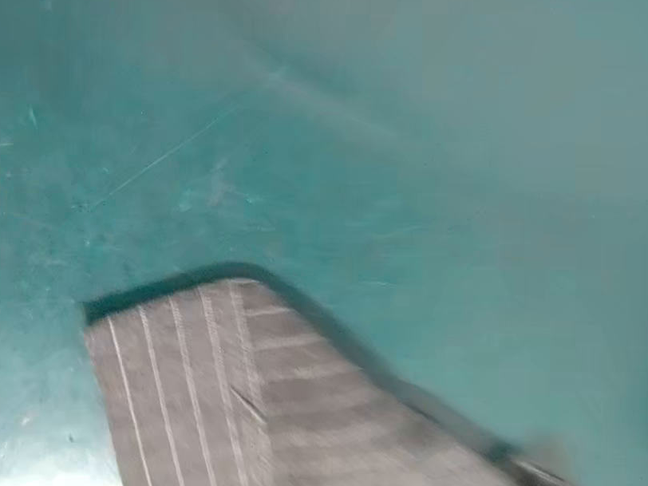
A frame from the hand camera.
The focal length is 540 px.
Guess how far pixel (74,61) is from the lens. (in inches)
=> 6.3
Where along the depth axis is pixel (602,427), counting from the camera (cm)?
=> 26.5
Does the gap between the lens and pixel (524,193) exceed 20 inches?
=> no
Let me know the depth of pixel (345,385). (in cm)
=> 20.5
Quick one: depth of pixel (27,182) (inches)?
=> 6.2
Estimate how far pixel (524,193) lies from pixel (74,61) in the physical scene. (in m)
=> 0.177
